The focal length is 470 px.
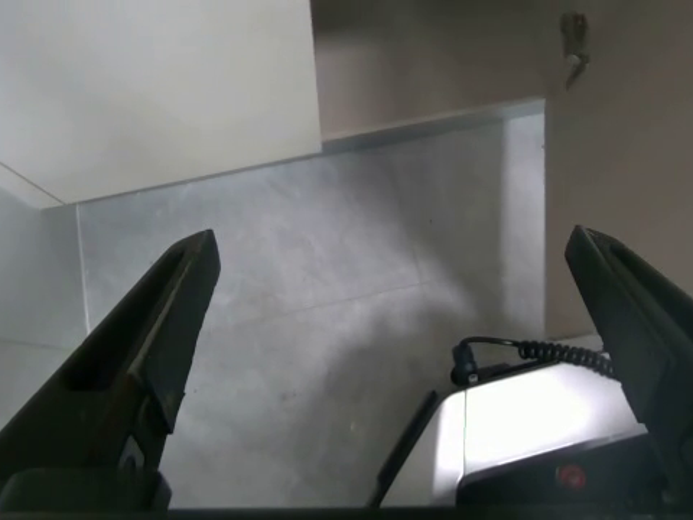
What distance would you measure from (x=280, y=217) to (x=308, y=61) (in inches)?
14.07

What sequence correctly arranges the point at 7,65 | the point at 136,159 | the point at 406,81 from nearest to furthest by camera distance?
the point at 7,65
the point at 136,159
the point at 406,81

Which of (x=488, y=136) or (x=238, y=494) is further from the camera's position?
(x=488, y=136)

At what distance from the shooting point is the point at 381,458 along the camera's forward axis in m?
0.77

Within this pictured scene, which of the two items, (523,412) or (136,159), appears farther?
(136,159)

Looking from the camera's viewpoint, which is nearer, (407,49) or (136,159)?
(136,159)

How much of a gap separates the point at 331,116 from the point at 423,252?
287 mm

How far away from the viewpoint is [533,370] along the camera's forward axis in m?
0.53

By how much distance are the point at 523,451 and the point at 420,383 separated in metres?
0.28

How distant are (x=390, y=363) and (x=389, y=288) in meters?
0.13

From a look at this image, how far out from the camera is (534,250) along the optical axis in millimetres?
851

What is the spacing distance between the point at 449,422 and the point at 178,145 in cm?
51.4

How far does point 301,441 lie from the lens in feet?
2.54

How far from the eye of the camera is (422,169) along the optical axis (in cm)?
89.0

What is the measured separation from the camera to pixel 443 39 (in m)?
0.82

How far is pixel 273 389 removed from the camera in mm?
794

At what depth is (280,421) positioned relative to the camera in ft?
2.56

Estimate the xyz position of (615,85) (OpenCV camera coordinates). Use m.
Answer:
(0.358, -0.232, 0.608)

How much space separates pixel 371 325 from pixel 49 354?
49.9 cm

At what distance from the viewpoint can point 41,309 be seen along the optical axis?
697 mm

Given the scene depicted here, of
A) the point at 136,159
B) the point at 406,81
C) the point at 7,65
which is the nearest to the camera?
the point at 7,65

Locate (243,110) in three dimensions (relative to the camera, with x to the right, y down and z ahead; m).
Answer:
(-0.135, -0.196, 0.619)

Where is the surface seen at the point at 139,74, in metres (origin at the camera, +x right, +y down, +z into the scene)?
(-0.225, -0.202, 0.513)
